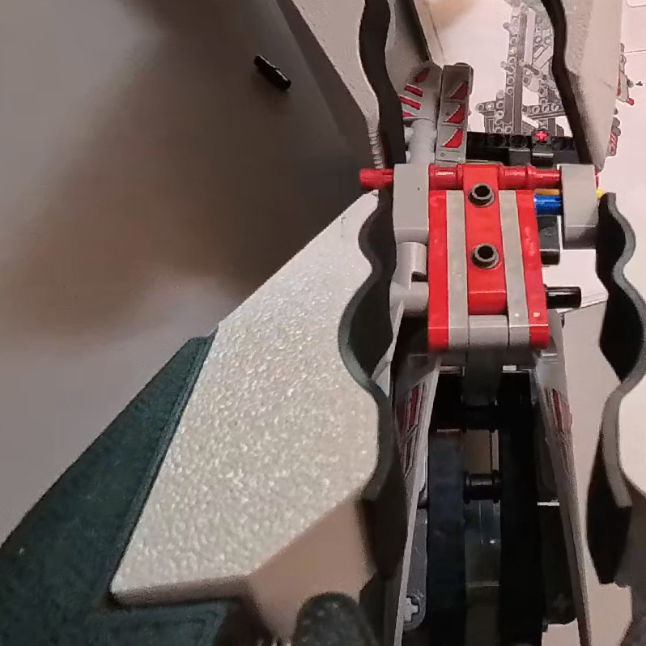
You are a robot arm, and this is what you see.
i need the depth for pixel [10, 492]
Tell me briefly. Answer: Looking through the camera, pixel [10, 492] is about 211 mm away.
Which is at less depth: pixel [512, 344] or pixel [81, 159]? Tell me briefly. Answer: Looking at pixel [512, 344] and pixel [81, 159], what sits nearer the lens is pixel [512, 344].
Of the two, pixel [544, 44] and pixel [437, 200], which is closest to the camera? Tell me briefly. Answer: Between pixel [544, 44] and pixel [437, 200], the one more in the foreground is pixel [437, 200].
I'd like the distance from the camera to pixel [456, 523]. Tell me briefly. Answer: The distance from the camera to pixel [456, 523] is 141 mm.
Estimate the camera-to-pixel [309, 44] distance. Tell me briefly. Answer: Pixel [309, 44] appears at a camera distance of 153 mm.
